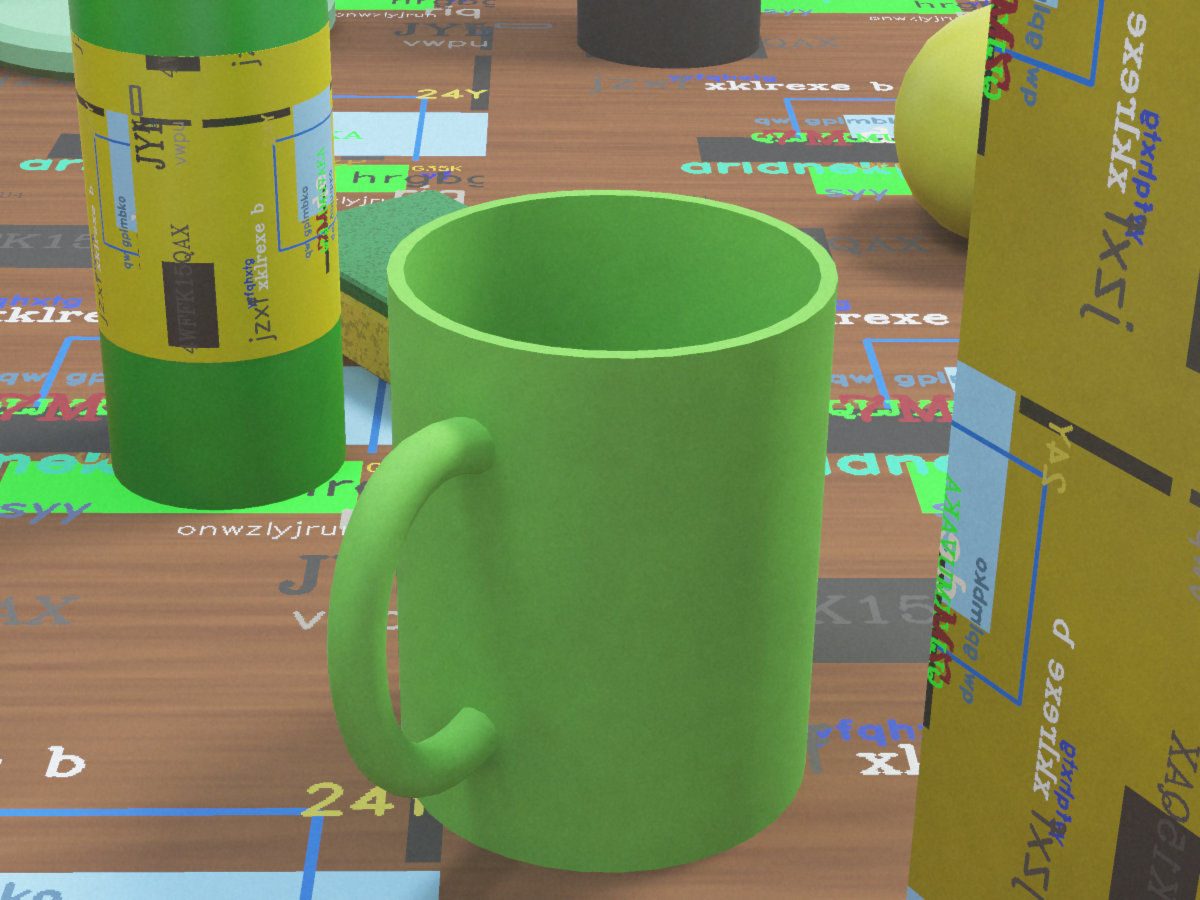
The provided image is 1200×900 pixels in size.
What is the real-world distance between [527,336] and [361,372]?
0.176m

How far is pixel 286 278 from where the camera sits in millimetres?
527

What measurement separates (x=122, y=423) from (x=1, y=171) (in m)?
0.253

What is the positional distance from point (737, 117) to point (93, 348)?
29.5 centimetres

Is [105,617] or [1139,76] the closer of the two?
[1139,76]

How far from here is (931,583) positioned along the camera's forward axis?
51.9cm

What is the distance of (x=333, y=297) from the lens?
546 millimetres

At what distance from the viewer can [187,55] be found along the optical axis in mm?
495

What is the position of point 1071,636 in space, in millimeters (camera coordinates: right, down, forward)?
(72, 29, 339)

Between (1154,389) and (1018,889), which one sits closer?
(1154,389)

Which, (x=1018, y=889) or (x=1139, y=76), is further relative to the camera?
(x=1018, y=889)

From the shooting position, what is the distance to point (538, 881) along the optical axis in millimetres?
416

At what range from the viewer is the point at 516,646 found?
40.0cm

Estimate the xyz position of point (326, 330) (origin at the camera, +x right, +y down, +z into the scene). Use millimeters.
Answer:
(-67, -29, 545)

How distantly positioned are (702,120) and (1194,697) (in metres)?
0.535

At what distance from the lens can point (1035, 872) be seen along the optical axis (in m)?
0.360

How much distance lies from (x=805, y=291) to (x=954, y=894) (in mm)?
116

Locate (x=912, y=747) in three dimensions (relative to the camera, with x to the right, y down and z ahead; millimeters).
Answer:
(65, 62, 458)

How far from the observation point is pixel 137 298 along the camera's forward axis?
0.525m

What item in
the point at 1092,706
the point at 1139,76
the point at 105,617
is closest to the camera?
the point at 1139,76

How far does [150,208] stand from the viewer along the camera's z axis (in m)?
0.512

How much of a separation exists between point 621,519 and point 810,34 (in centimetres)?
58.6

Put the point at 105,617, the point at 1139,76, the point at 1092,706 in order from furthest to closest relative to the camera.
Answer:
1. the point at 105,617
2. the point at 1092,706
3. the point at 1139,76
